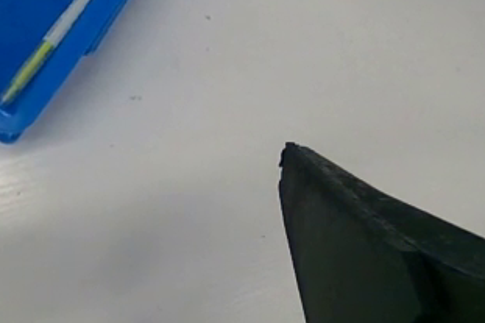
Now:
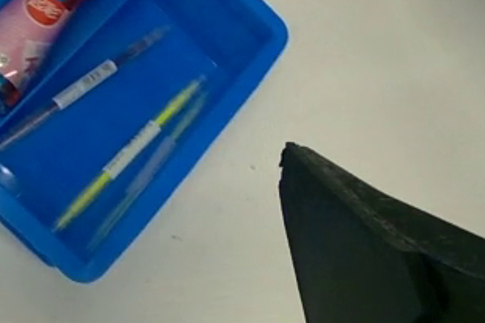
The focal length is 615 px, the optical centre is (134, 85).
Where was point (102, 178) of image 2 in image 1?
[43, 48]
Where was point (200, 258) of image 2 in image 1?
[163, 114]
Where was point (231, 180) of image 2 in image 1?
[185, 33]
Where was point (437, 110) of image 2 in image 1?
out of view
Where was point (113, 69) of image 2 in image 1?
out of view
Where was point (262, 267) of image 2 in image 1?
[232, 115]
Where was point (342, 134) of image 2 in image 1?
out of view
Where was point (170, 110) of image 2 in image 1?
out of view
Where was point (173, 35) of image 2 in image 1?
out of view
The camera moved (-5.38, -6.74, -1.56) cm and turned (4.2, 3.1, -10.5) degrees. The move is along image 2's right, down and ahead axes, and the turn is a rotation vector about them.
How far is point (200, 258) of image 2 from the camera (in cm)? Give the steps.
Same point in image 1: (163, 114)
Lens distortion: small
With the camera's turn undone = (163, 114) rotated by (-4.2, -3.1, 10.5) degrees = (120, 161)
Disparity in y = 161 − 258 = -97 px
Pixels from centre = 161 − 85 = 76 px
Depth = (focal length × move down − pixels from centre × move ahead) ÷ disparity = (615 × (-6.74) − 76 × (-1.56)) ÷ (-97) = (-4145.1 − (-118.56)) ÷ (-97) = -4026.54 ÷ (-97) = 41.5 cm
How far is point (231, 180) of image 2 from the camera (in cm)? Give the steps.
Same point in image 1: (185, 33)
Lens distortion: small
With the camera's turn undone = (185, 33) rotated by (-4.2, -3.1, 10.5) degrees = (156, 85)
Disparity in y = 85 − 180 = -95 px
Pixels from centre = 85 − 85 = 0 px
Depth = (focal length × move down − pixels from centre × move ahead) ÷ disparity = (615 × (-6.74) − 0 × (-1.56)) ÷ (-95) = (-4145.1 − 0) ÷ (-95) = -4145.1 ÷ (-95) = 43.6 cm
